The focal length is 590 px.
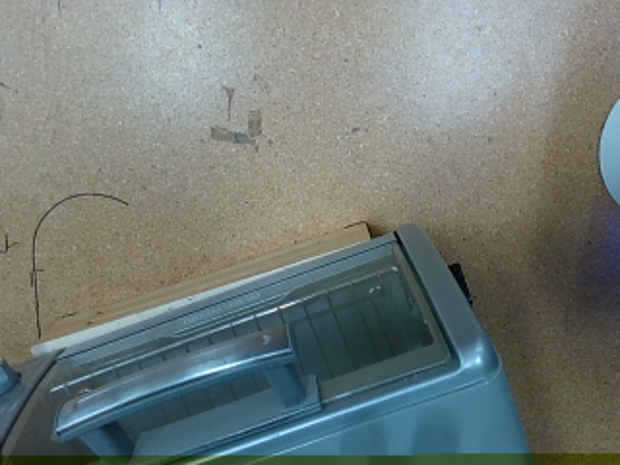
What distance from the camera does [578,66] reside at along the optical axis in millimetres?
511

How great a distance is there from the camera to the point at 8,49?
0.506 metres

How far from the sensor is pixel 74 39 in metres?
0.504

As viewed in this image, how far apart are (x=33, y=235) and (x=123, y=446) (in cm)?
29.0

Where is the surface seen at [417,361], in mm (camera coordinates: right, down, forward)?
(53, 71, 324)

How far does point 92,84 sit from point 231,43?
0.412ft

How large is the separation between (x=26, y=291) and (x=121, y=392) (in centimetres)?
30.3

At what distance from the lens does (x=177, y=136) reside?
523mm

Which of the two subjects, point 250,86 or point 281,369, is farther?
point 250,86

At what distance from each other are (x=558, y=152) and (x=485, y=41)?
0.386 ft

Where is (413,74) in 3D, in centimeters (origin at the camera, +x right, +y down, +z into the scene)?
(8.1, -13.5, 51.2)

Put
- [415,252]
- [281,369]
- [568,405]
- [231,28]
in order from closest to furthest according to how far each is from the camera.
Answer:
[281,369] < [415,252] < [231,28] < [568,405]

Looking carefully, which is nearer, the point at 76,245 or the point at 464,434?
the point at 464,434

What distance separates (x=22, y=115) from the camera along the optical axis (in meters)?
0.519

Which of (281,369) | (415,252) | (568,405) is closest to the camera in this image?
(281,369)

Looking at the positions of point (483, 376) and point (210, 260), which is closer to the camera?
point (483, 376)

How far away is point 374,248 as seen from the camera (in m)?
0.457

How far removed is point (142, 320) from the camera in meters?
0.488

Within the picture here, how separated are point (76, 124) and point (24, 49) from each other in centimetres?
7.4

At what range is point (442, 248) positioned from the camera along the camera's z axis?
548 mm

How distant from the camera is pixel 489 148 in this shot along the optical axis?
52.7cm

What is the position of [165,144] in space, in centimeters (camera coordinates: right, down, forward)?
(-13.6, -7.7, 52.5)

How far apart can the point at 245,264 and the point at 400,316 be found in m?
0.169
